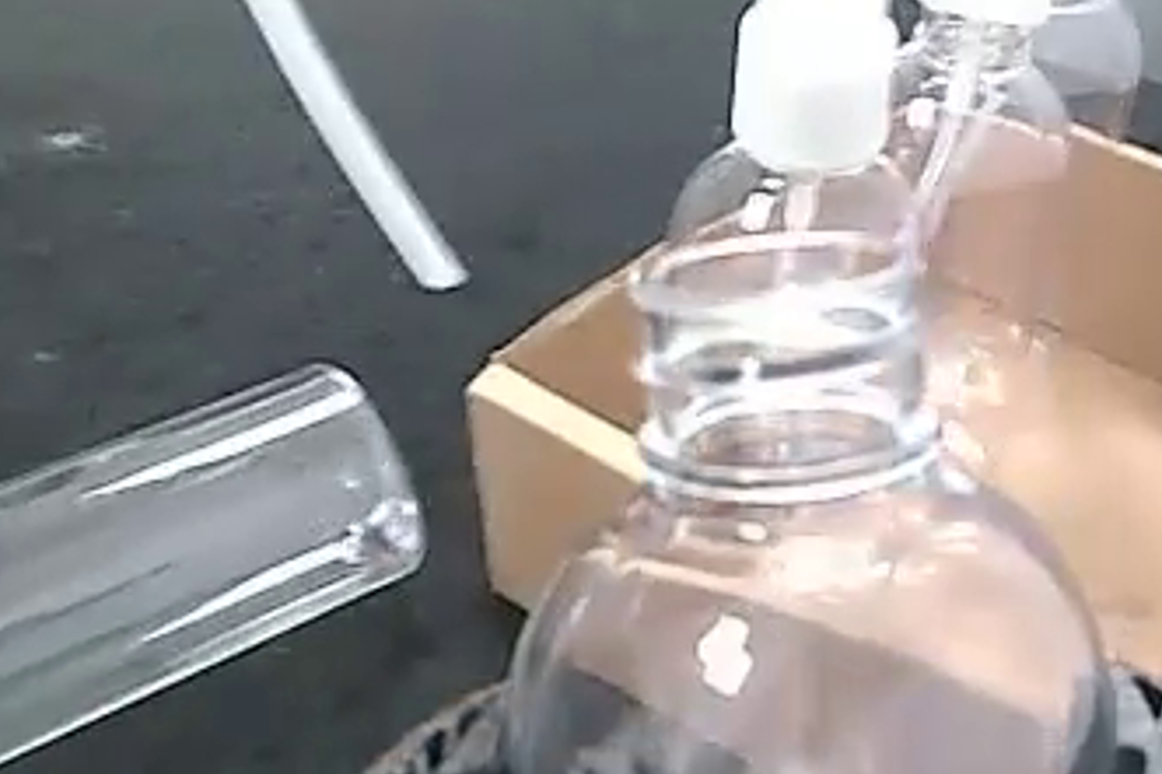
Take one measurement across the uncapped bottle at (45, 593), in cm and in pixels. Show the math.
Actual size ≈ 4.3 cm
Endpoints: (2, 481), (94, 719)
Size in pixels = √((94 - 2)² + (719 - 481)²) = 255 px
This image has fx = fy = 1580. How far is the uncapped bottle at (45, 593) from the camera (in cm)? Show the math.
Distance from the camera = focal length × actual size / size in pixels = 1580 × 4.3 / 255 = 26.6 cm
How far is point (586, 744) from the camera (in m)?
0.108
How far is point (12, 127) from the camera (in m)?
0.393
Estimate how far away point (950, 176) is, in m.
0.269
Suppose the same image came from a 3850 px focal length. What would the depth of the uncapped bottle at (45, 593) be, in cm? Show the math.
Distance from the camera = focal length × actual size / size in pixels = 3850 × 4.3 / 255 = 64.9 cm
